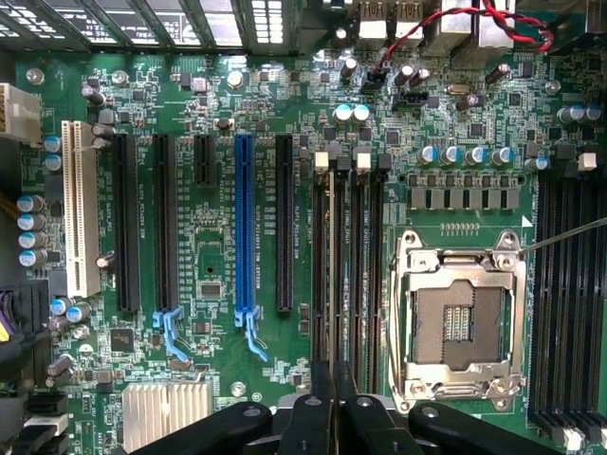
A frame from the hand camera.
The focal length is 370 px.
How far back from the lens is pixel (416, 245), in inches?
8.0 inches
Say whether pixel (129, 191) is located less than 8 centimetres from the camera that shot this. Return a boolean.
false
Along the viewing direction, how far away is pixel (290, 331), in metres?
0.204 metres
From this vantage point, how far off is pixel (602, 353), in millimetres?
212 millimetres
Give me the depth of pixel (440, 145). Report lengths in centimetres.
20.2 centimetres
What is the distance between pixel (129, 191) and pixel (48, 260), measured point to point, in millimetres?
57 millimetres
